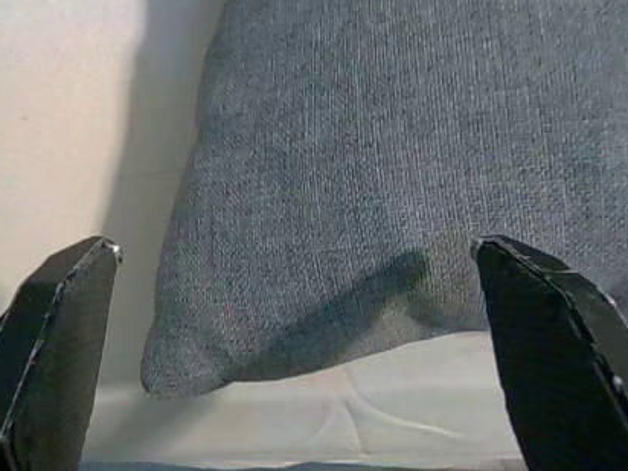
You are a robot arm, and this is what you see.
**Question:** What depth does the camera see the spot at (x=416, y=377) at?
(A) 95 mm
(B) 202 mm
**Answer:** (B)

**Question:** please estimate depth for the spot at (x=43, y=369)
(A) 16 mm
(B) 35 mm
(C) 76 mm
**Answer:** (C)

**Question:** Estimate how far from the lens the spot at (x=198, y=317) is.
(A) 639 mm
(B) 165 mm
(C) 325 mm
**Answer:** (B)

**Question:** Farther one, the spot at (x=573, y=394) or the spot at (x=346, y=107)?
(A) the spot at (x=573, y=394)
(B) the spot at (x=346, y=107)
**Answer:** (B)

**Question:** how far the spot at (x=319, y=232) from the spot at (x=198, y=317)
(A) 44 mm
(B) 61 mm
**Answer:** (A)

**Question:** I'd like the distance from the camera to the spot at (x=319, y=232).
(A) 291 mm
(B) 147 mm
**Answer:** (B)

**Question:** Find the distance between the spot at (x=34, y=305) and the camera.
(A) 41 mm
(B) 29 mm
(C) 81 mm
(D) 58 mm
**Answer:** (C)

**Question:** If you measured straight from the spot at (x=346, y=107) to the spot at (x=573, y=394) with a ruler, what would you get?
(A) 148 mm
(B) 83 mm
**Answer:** (B)

